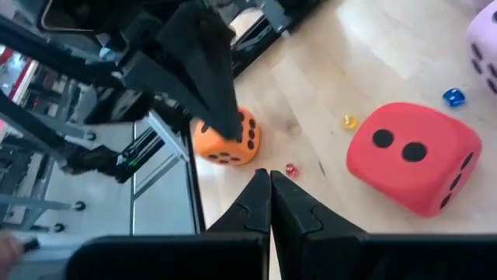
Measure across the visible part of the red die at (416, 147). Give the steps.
Real span ≈ 7.9 cm
Edge pixels: (387, 195), (438, 112)
Span in pixels = √((438 - 387)² + (195 - 112)²) = 97 px
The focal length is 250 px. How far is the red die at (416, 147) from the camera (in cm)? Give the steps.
Depth = focal length × real span / span in pixels = 250 × 7.9 / 97 = 20.4 cm
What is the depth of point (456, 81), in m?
0.270
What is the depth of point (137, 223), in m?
2.136
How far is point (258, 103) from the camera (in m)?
0.467
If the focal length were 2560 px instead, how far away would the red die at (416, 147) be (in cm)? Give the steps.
Depth = focal length × real span / span in pixels = 2560 × 7.9 / 97 = 208.5 cm
